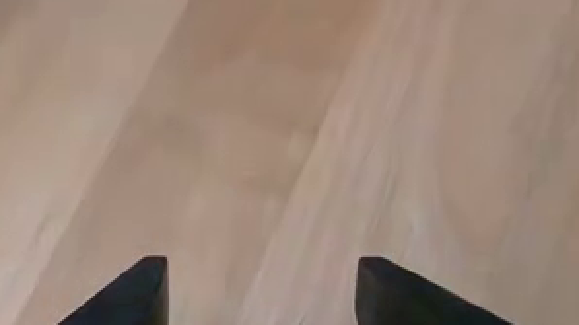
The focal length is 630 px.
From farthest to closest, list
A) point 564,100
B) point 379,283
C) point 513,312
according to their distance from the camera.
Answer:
point 564,100, point 513,312, point 379,283

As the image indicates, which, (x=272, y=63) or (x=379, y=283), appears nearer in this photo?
(x=379, y=283)

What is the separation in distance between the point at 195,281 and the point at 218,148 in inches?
1.32

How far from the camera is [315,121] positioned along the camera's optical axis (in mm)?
158

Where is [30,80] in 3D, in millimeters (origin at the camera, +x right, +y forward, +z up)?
(-71, 165, 22)

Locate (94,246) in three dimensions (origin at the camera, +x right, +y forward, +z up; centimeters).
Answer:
(-4.7, 14.5, -2.0)

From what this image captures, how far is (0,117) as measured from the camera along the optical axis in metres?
0.16

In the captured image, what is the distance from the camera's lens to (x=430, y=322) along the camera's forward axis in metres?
0.08

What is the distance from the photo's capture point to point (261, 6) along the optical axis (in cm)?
17.2

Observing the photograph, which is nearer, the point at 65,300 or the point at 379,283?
the point at 379,283

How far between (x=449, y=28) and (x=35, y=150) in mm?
110

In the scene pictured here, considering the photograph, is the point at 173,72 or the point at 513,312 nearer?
the point at 513,312

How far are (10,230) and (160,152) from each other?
0.04 m

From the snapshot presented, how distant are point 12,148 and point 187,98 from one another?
4.8 centimetres

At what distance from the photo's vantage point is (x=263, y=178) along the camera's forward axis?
0.497ft

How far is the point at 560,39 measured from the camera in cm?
16.5

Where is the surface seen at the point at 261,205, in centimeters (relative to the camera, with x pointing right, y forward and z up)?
(-0.7, 14.9, -1.0)

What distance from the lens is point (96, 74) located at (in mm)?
165

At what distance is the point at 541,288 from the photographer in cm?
14.0

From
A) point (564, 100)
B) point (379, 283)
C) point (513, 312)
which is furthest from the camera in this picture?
point (564, 100)

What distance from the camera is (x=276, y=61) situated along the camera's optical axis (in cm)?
16.5

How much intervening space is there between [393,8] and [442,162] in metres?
0.04

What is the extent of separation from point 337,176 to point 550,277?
0.05 metres
